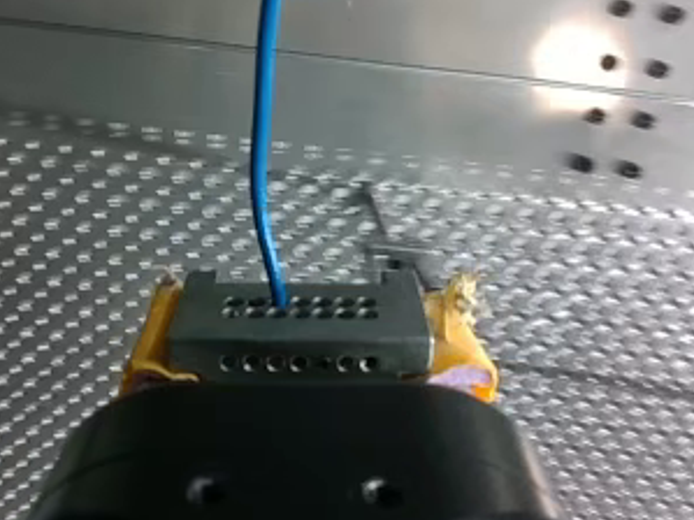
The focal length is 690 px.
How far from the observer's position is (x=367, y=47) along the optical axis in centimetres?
41.1

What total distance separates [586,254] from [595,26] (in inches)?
5.56

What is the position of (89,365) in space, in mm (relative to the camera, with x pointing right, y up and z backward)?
(-180, -74, -476)

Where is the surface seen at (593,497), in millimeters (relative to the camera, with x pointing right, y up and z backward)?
(185, -180, -539)

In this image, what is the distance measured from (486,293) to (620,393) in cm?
12.8

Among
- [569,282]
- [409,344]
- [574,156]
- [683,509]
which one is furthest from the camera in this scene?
[683,509]

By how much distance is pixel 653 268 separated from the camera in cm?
47.4

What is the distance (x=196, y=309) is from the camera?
0.386ft

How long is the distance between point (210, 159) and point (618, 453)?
0.363m

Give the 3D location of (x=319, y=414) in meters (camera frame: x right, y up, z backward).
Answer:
(-0.003, -0.018, -0.082)

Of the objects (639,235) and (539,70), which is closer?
(539,70)

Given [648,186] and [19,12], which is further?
[648,186]

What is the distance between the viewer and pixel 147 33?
39.9 centimetres

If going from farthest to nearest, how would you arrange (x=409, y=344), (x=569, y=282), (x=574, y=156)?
(x=569, y=282) > (x=574, y=156) > (x=409, y=344)

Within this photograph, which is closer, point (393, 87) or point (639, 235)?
point (393, 87)

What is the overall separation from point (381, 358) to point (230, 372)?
2.5cm

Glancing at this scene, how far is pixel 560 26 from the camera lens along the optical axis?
0.415 meters

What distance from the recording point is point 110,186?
430mm

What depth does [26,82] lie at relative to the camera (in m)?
0.404

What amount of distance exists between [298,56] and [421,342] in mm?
329

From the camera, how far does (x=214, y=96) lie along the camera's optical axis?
415 mm

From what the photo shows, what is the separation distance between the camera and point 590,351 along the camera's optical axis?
49.4cm

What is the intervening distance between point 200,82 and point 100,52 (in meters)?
0.060
